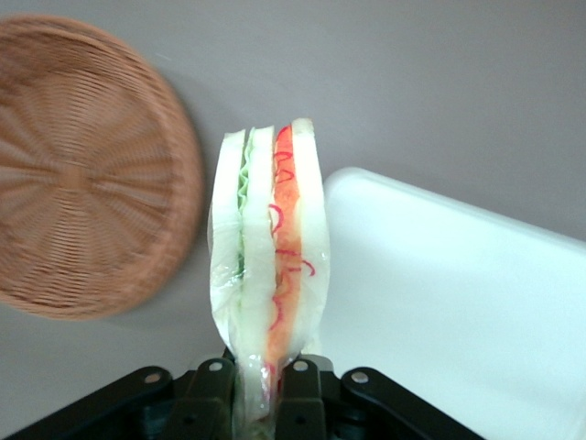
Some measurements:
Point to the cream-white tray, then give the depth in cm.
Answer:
[458, 313], 39 cm
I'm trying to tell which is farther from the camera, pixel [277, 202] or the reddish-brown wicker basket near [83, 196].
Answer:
The reddish-brown wicker basket near [83, 196] is the more distant one.
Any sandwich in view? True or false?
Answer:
True.
